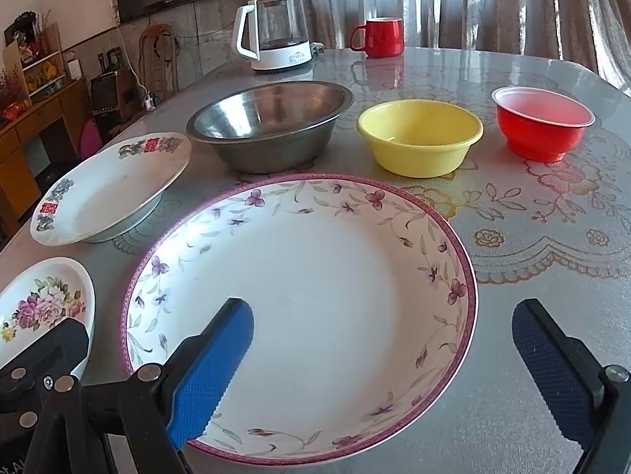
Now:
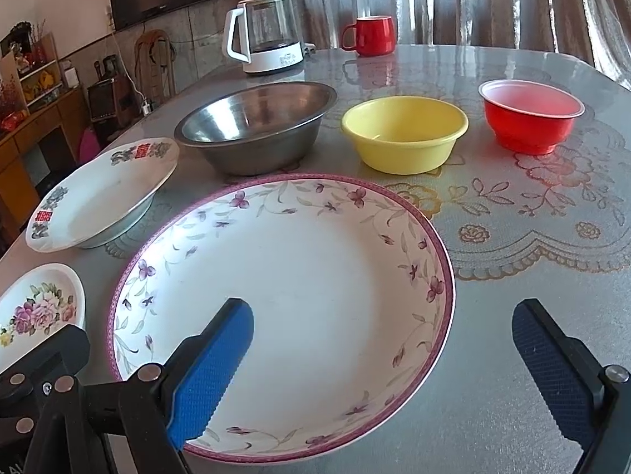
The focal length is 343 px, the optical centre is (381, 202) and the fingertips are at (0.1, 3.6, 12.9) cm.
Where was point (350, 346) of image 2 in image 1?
[372, 347]
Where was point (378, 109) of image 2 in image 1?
[393, 111]
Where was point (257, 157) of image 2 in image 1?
[271, 156]
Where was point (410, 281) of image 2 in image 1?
[430, 283]
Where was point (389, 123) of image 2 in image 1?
[405, 126]
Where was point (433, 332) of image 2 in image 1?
[456, 333]
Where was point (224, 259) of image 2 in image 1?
[238, 258]
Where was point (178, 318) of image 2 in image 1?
[192, 317]
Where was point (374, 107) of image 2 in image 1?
[390, 109]
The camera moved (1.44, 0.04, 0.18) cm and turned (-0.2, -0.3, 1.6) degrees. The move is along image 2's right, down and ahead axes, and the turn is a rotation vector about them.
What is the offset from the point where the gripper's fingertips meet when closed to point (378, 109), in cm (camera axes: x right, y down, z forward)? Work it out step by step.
Same point in image 1: (393, 111)
Lens distortion: too large to triangulate
Depth ≈ 34.5 cm
Right of the camera ≈ -0.4 cm
Down from the camera ≈ -9.6 cm
Offset = (right, down, depth) − fingertips = (-0.4, -9.6, 34.5) − (0.1, 3.6, 12.9) = (-0.5, -13.2, 21.6) cm
If I closed now, would that point be between the fingertips? no
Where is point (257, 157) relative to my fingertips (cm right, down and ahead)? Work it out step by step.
Same point in image 1: (271, 156)
Lens distortion: too large to triangulate
Depth ≈ 29.0 cm
Right of the camera ≈ -11.0 cm
Down from the camera ≈ -4.0 cm
Offset = (right, down, depth) − fingertips = (-11.0, -4.0, 29.0) − (0.1, 3.6, 12.9) = (-11.1, -7.6, 16.1) cm
If I closed now, would that point be between the fingertips? no
